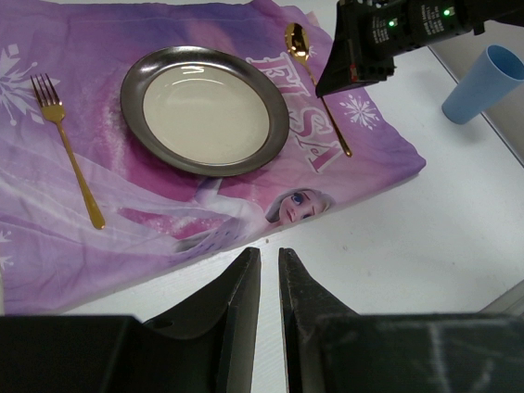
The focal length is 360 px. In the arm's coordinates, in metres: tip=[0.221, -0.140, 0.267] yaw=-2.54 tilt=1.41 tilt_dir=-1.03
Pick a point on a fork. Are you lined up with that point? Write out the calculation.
Fork: at (49, 102)
Where the gripper would land if it went straight down: (198, 349)
Gap right in the image: about -0.206 m
Gap up in the image: about 0.271 m
Image right, in the arm's axes = (cos(yaw), sin(yaw)) = (cos(-2.54), sin(-2.54)) = (-0.824, -0.566)
Image up, in the arm's axes = (-sin(yaw), cos(yaw)) = (0.566, -0.824)
Move = gap right * image right + gap up * image up = -0.206 * (-0.824, -0.566) + 0.271 * (0.566, -0.824) = (0.323, -0.107) m
Goal = tip + move = (0.221, -0.140) + (0.323, -0.107) = (0.544, -0.247) m
Distance to move = sqrt(0.323^2 + (-0.107)^2) = 0.340 m
Lined up (within 0.02 m)? 0.340 >= 0.02, so no
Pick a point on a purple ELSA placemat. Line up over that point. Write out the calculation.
Purple ELSA placemat: at (169, 216)
Where the gripper would land if it went straight down: (198, 349)
Gap right in the image: about -0.048 m
Gap up in the image: about 0.141 m
Image right, in the arm's axes = (cos(yaw), sin(yaw)) = (cos(-2.54), sin(-2.54)) = (-0.824, -0.566)
Image up, in the arm's axes = (-sin(yaw), cos(yaw)) = (0.566, -0.824)
Move = gap right * image right + gap up * image up = -0.048 * (-0.824, -0.566) + 0.141 * (0.566, -0.824) = (0.119, -0.089) m
Goal = tip + move = (0.221, -0.140) + (0.119, -0.089) = (0.340, -0.229) m
Distance to move = sqrt(0.119^2 + (-0.089)^2) = 0.149 m
Lined up already (within 0.02 m)? 0.149 >= 0.02, so no
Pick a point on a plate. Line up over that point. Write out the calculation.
Plate: at (203, 109)
Where the gripper would land if it went straight down: (198, 349)
Gap right in the image: about -0.026 m
Gap up in the image: about 0.312 m
Image right, in the arm's axes = (cos(yaw), sin(yaw)) = (cos(-2.54), sin(-2.54)) = (-0.824, -0.566)
Image up, in the arm's axes = (-sin(yaw), cos(yaw)) = (0.566, -0.824)
Move = gap right * image right + gap up * image up = -0.026 * (-0.824, -0.566) + 0.312 * (0.566, -0.824) = (0.198, -0.242) m
Goal = tip + move = (0.221, -0.140) + (0.198, -0.242) = (0.419, -0.382) m
Distance to move = sqrt(0.198^2 + (-0.242)^2) = 0.313 m
Lined up already (within 0.02 m)? 0.313 >= 0.02, so no
